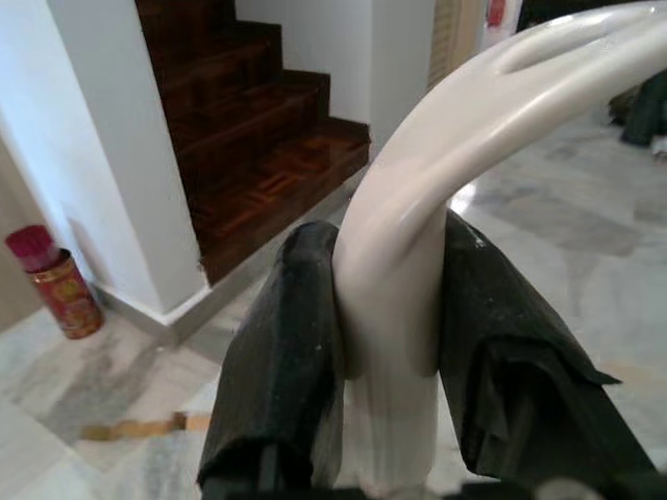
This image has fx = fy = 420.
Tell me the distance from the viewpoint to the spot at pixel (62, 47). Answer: 76.0 cm
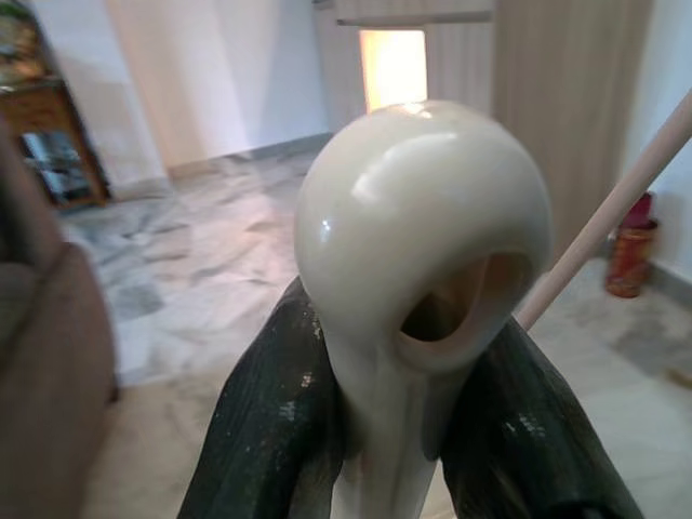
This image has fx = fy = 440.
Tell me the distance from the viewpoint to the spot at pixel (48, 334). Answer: 86.2 cm
